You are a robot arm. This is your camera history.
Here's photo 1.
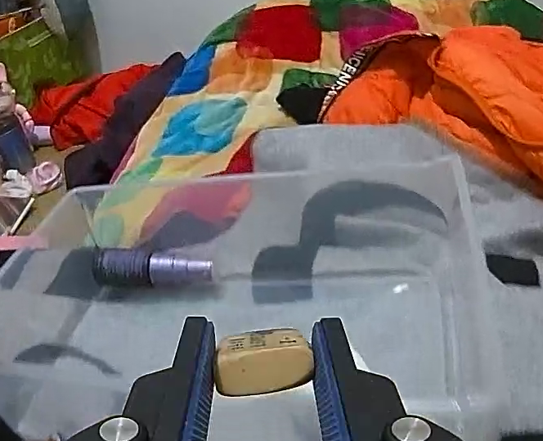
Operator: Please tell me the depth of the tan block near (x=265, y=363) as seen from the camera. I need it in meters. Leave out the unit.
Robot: 0.116
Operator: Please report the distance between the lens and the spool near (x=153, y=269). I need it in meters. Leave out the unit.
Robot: 0.329
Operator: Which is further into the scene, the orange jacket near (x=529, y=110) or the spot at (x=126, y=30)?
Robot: spot at (x=126, y=30)
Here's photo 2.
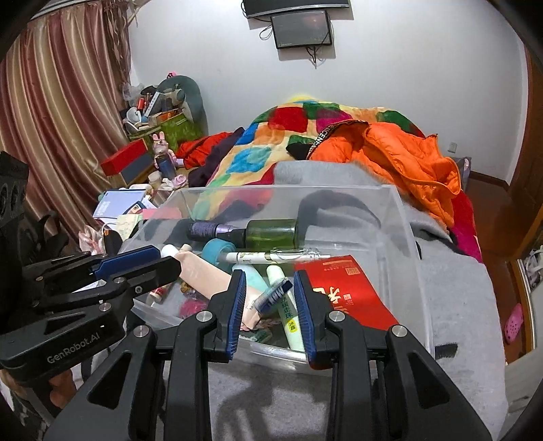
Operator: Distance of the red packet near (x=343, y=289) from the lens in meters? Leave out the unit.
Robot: 0.138
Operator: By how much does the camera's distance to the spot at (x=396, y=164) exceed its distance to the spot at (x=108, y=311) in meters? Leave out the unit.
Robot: 0.263
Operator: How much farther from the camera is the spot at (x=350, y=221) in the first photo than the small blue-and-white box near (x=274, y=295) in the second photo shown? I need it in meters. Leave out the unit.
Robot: 0.150
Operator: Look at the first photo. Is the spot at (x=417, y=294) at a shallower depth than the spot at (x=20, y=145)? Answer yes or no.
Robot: Yes
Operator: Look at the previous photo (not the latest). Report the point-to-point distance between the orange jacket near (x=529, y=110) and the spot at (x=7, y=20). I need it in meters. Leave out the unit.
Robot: 1.748
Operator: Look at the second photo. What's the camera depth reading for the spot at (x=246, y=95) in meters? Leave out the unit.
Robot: 1.497
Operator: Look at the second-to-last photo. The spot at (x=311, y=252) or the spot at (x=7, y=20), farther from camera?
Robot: spot at (x=7, y=20)
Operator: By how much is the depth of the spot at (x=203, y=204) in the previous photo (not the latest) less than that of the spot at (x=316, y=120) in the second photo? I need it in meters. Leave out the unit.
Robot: 0.385
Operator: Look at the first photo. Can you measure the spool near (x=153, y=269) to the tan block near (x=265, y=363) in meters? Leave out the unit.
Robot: 0.226
